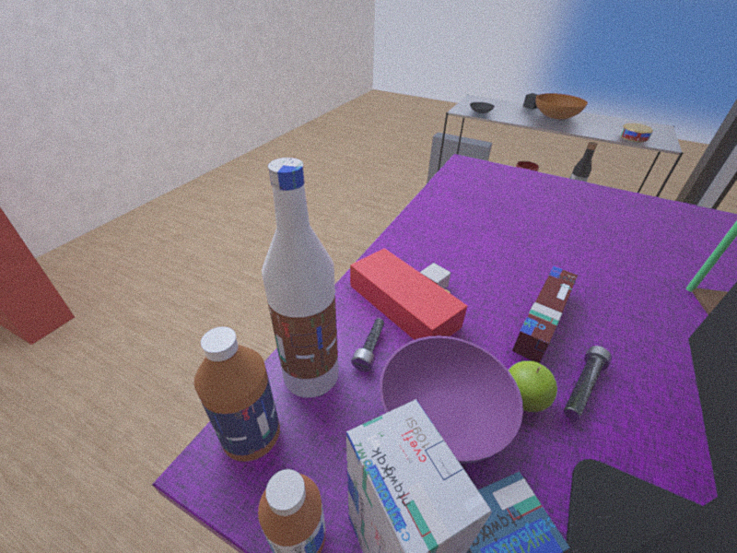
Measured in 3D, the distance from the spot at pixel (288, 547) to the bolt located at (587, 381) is 0.406 m.
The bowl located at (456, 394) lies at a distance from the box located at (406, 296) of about 0.157 m.
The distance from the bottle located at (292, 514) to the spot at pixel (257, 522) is 0.114 m.
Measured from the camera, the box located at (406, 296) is 0.576 m away.
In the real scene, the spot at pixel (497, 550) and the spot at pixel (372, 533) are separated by 0.136 m, point to point.
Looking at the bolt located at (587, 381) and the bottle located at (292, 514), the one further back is the bolt.
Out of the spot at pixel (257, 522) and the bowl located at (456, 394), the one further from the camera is the bowl located at (456, 394).
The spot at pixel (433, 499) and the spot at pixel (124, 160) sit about 2.764 m from each other.
